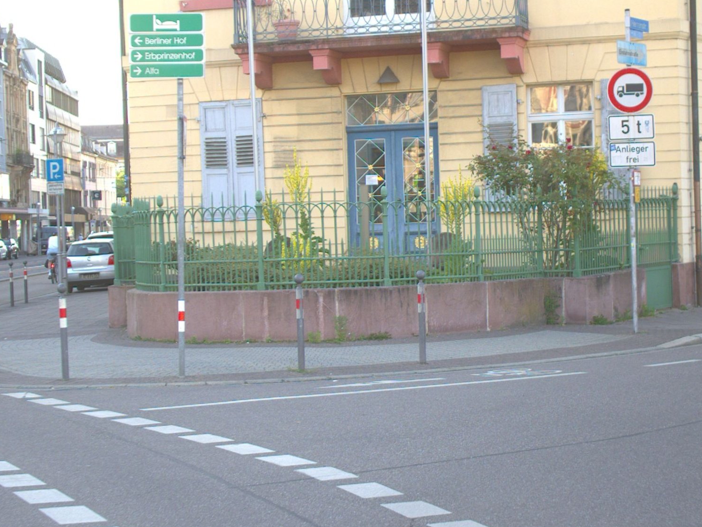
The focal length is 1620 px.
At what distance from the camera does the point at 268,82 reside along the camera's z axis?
89.2ft

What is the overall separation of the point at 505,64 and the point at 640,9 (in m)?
2.28

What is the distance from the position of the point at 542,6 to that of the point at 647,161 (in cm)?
595

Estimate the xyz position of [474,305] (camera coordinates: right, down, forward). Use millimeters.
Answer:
(1570, 521, 20553)

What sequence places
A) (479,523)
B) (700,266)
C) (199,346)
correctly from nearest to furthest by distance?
(479,523) < (199,346) < (700,266)

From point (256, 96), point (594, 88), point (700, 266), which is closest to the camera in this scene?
point (700, 266)

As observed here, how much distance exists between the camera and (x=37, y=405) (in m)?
13.9

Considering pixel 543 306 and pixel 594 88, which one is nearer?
pixel 543 306

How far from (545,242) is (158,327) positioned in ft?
17.8

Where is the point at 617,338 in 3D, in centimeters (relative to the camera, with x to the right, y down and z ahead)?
(329, 92, 2005)

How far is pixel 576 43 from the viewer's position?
25.9 meters

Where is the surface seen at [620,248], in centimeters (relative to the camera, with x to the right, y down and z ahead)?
(384, -21, 2319)

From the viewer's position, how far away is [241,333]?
20.2 metres

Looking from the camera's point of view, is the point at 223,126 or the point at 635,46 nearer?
the point at 635,46

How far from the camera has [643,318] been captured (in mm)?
23122

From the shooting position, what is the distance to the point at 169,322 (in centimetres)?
2084

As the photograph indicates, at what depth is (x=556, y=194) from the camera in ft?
73.5

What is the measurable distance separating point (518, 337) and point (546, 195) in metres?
3.21

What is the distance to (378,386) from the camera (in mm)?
14934

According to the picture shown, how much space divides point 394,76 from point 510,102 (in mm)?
2009

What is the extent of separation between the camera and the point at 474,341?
766 inches

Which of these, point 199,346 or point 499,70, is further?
point 499,70

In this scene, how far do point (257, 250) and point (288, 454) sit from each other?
12.3m
